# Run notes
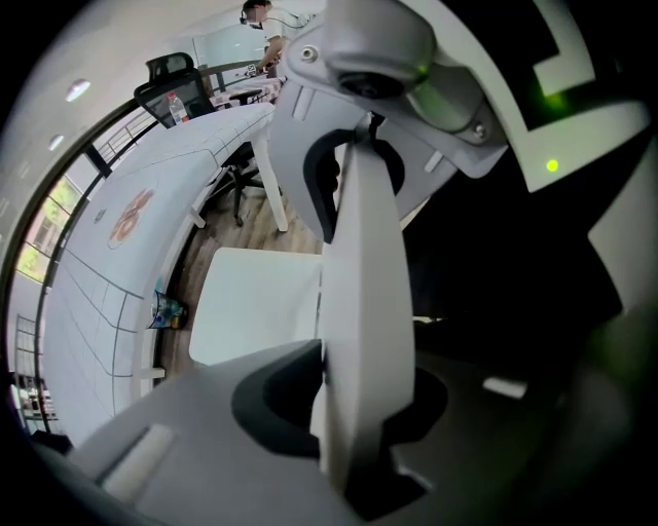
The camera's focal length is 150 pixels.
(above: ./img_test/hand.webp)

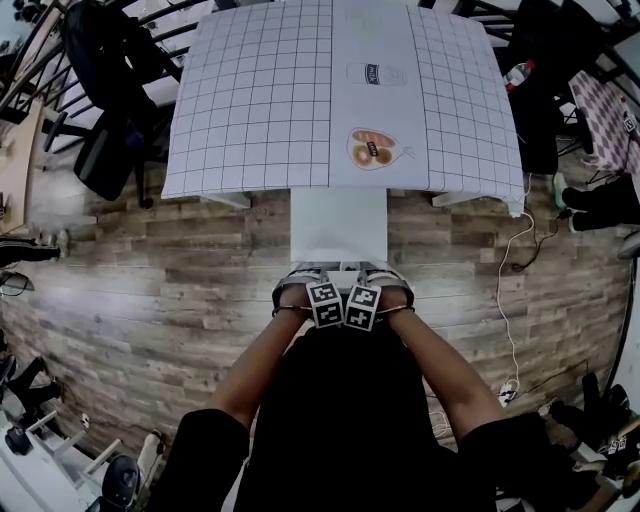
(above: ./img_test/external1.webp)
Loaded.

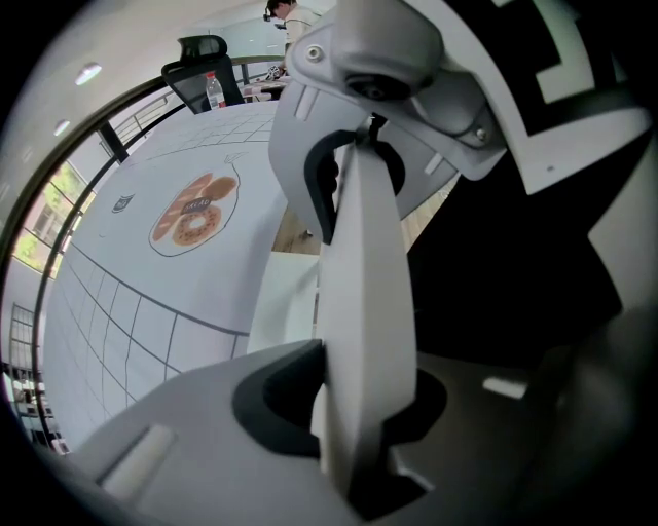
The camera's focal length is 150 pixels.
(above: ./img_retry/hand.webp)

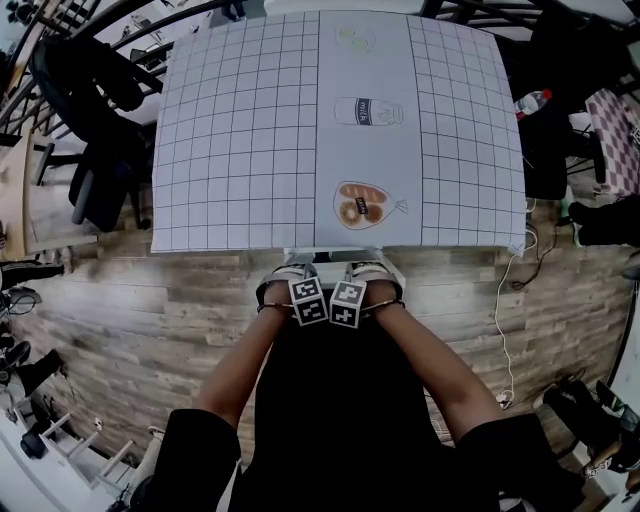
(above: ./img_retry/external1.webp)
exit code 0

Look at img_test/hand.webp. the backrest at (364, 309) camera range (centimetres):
5.6
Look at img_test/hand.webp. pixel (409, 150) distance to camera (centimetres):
6.1
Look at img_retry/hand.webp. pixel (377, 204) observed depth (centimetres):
7.8
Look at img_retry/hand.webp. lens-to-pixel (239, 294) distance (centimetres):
12.0
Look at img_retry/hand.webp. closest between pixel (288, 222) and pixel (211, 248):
pixel (211, 248)
